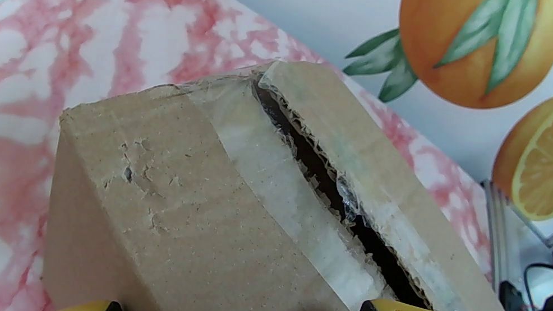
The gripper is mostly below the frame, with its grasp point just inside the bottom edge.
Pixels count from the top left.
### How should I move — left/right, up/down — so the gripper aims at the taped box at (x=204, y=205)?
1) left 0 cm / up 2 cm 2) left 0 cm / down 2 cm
1

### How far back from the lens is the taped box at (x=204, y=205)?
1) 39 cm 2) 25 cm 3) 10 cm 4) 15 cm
3

